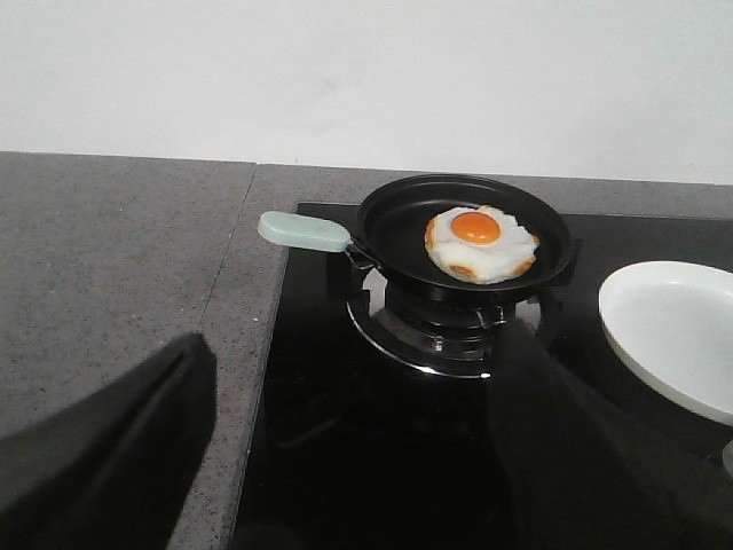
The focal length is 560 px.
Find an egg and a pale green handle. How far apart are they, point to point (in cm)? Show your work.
Egg: pixel (479, 245), depth ≈ 43.8 cm
Pale green handle: pixel (289, 229), depth ≈ 37.1 cm
Difference across the image ≈ 13.9 cm
Depth difference = 43.8 - 37.1 = 6.7 cm
Total distance = √(difference across the image² + depth difference²) = √(13.9² + 6.7²) = 15.4 cm
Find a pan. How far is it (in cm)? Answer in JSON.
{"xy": [393, 217], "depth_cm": 47.8}
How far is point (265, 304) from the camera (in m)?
0.48
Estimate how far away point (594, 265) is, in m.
0.55
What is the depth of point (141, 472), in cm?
8.3
